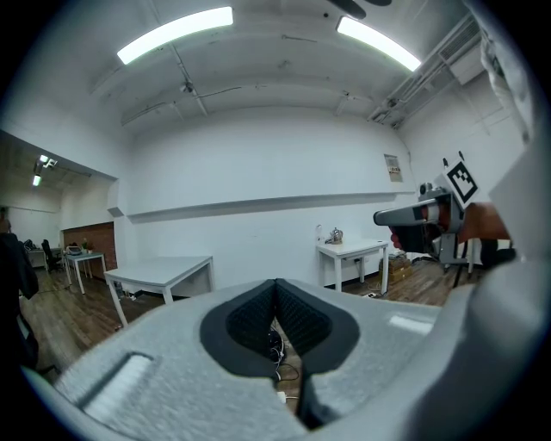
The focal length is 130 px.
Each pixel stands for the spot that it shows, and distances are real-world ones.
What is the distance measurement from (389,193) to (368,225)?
0.799 meters

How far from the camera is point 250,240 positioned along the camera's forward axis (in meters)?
1.843

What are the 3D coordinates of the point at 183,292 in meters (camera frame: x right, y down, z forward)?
(-1.514, 1.244, 1.722)

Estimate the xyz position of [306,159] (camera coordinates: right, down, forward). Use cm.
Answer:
(45.7, -86.0, 181.6)

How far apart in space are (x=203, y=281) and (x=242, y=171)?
1759 mm

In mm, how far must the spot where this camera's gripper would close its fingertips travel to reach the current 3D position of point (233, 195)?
1743

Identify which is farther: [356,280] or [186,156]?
[356,280]

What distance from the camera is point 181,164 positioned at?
66.65 inches

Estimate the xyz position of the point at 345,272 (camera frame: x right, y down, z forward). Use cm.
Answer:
(115.2, 90.4, 188.9)

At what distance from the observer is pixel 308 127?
1857 millimetres

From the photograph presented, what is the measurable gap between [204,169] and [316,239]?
6.462 feet

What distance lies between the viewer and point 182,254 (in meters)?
1.769

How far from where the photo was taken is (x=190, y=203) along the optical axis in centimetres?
167.2

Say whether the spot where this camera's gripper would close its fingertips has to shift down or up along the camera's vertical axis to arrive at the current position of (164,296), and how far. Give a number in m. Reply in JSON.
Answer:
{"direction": "down", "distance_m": 0.606}

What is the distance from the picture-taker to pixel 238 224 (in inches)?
72.66

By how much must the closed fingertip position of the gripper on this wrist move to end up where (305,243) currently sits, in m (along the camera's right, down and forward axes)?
(0.436, 0.330, 1.774)

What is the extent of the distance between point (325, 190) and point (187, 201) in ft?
6.627

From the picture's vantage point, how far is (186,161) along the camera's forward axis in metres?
1.702

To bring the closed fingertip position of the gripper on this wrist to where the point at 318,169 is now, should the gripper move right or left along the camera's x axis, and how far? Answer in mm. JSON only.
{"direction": "right", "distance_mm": 642}

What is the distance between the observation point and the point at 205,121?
1758 mm

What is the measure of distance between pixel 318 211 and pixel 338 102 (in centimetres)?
202.2

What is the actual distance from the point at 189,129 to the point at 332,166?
244.8 cm

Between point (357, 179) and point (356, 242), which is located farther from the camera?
point (357, 179)

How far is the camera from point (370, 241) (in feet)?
5.092
